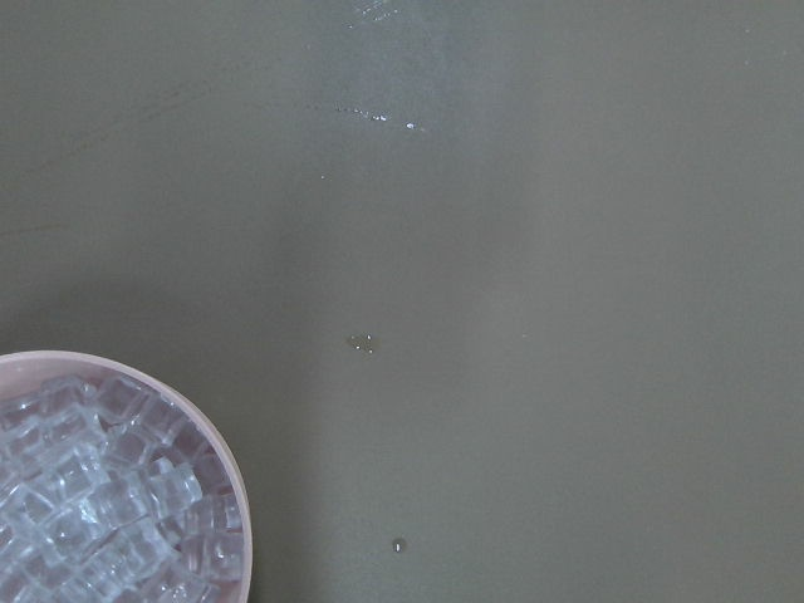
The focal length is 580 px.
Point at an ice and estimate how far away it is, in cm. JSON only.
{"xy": [210, 555], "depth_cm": 31.6}
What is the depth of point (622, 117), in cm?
41.1
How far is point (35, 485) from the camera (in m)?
0.311
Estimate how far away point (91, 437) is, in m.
0.316
